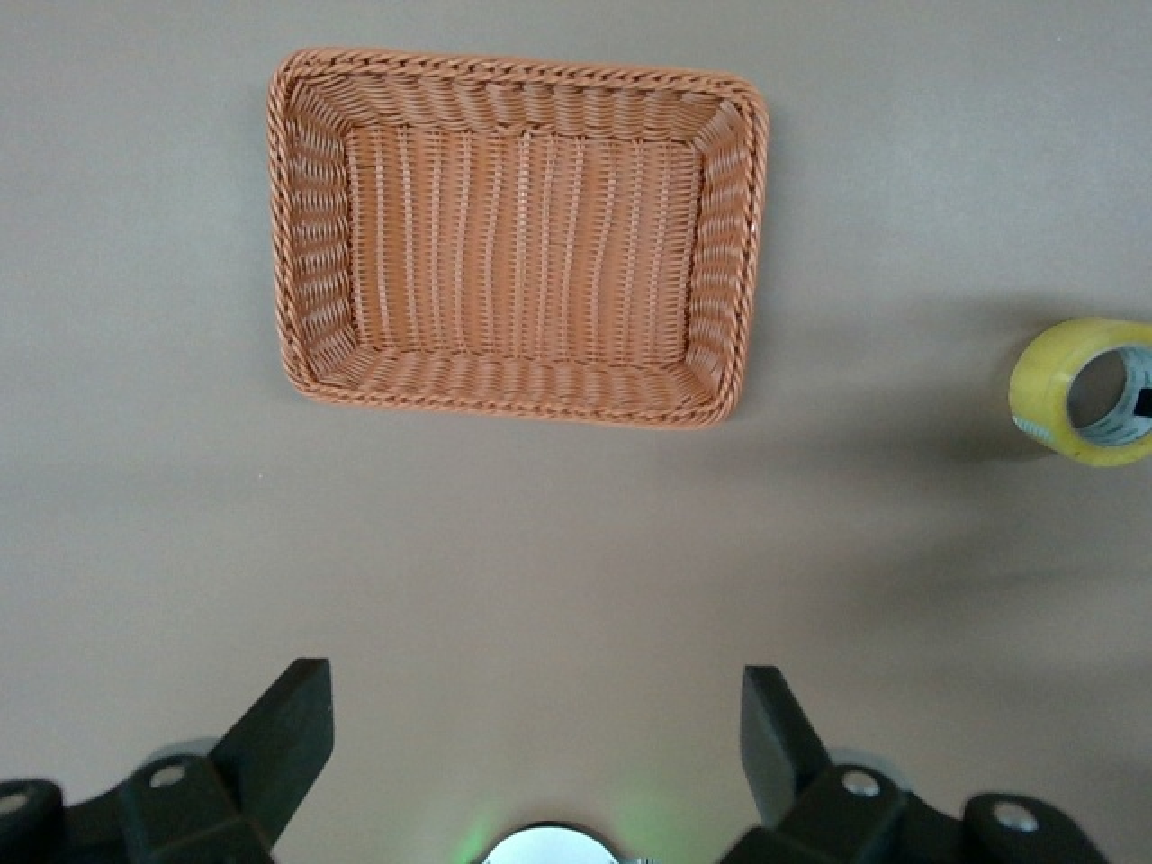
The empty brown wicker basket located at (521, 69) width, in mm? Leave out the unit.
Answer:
243
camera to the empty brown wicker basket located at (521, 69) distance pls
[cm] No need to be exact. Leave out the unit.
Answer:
47
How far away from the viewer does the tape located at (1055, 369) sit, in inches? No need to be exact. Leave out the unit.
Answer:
21
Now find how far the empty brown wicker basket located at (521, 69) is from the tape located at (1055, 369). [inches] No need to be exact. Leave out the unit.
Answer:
18
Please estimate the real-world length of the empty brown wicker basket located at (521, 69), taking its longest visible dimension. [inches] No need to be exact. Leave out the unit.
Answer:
14
